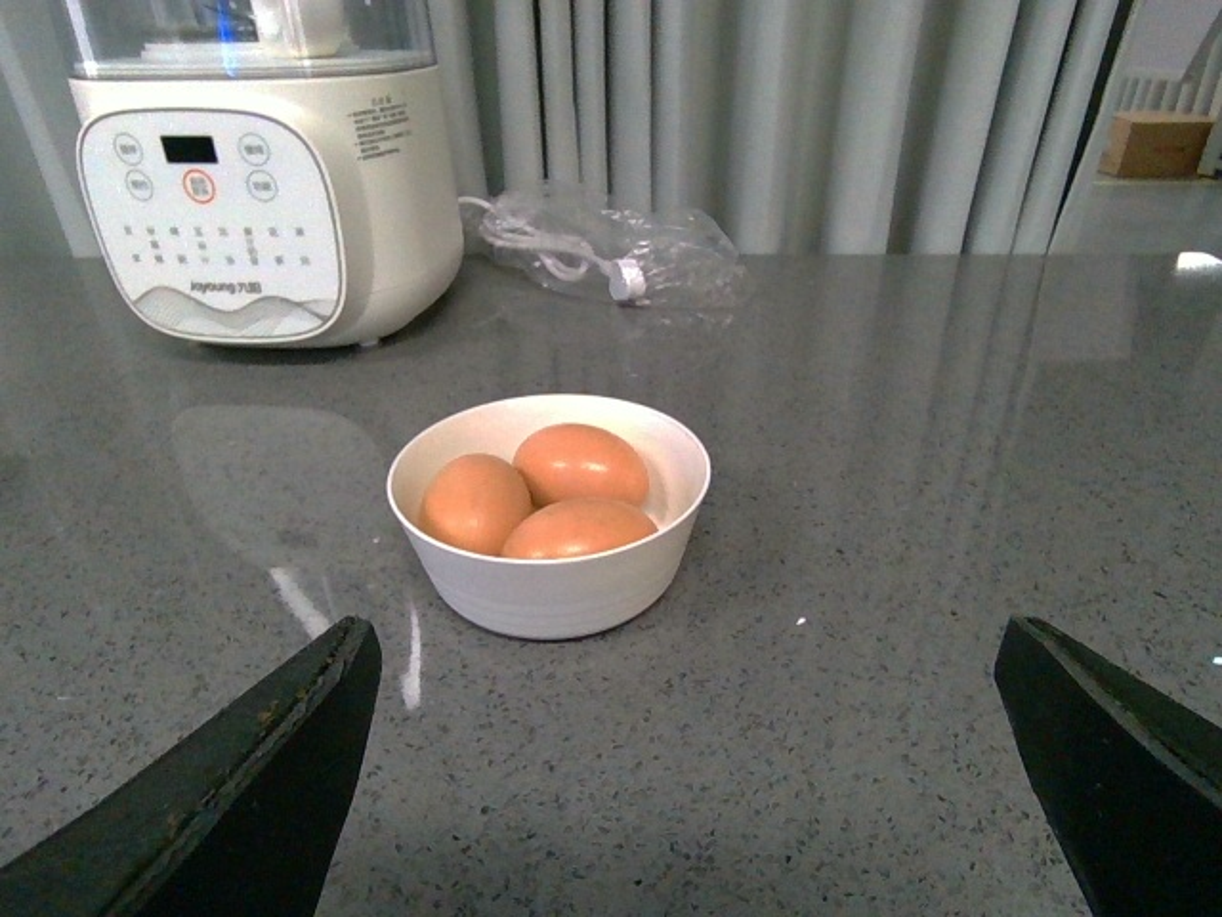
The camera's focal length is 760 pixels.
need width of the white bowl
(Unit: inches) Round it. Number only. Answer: 4
